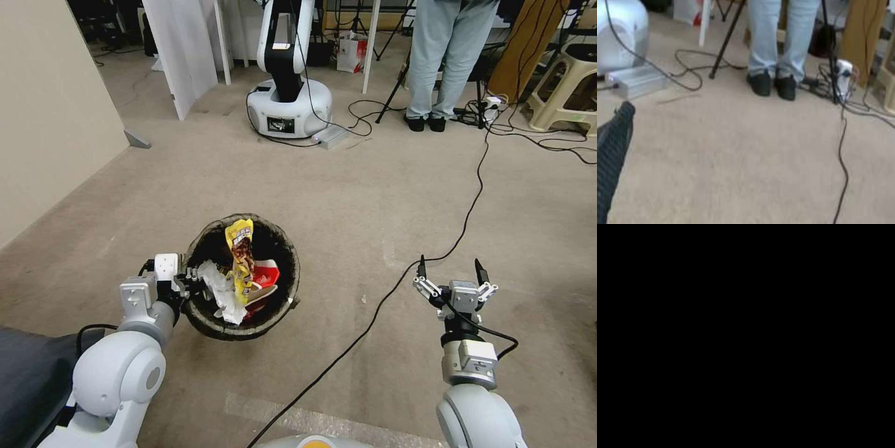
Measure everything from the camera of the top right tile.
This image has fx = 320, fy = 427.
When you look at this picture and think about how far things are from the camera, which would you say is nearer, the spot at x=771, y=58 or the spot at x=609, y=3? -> That would be the spot at x=609, y=3.
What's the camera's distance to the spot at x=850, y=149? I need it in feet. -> Looks like 4.3 ft.
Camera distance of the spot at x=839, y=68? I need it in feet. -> The camera is 5.9 ft from the spot at x=839, y=68.
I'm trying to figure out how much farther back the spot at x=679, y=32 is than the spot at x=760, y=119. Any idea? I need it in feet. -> By about 3.3 ft.
